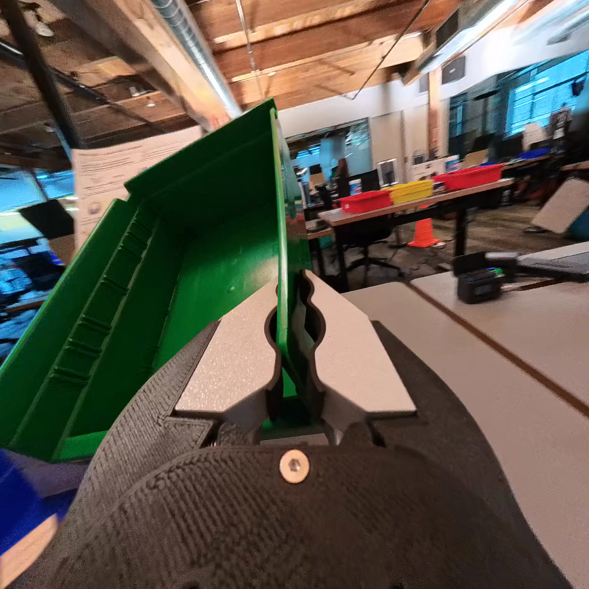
Can you estimate how far the spot at pixel x=552, y=244 is from the spot at pixel x=333, y=182?
A. 1.69 meters
B. 3.38 meters
C. 0.85 meters
D. 6.76 meters
B
Please report the distance between the lens and the spot at pixel x=550, y=183.
A. 3.56 meters
B. 5.67 meters
A
What is the Euclidean distance between the spot at pixel x=202, y=139 and the spot at pixel x=430, y=343?
A. 0.46 meters
B. 1.19 meters
C. 0.74 meters
D. 1.91 meters
A
ok so the spot at pixel x=534, y=266 and the spot at pixel x=333, y=182, which one is further away from the camera in this shot
A. the spot at pixel x=333, y=182
B. the spot at pixel x=534, y=266
A
Of the spot at pixel x=552, y=244 and the spot at pixel x=202, y=139, which lies nearer to the camera?
A. the spot at pixel x=552, y=244
B. the spot at pixel x=202, y=139
B
